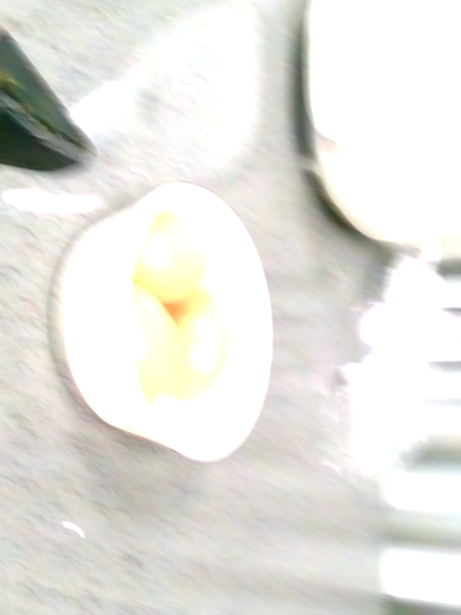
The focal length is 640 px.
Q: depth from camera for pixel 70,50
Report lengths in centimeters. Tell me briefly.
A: The range from the camera to pixel 70,50 is 29 cm.
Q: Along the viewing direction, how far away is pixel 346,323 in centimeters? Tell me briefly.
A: The camera is separated from pixel 346,323 by 60 cm.
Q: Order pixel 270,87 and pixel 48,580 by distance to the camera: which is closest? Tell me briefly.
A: For pixel 270,87 versus pixel 48,580, closer to the camera is pixel 48,580.
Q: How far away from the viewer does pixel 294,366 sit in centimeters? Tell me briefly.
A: The camera sees pixel 294,366 at a depth of 49 cm.
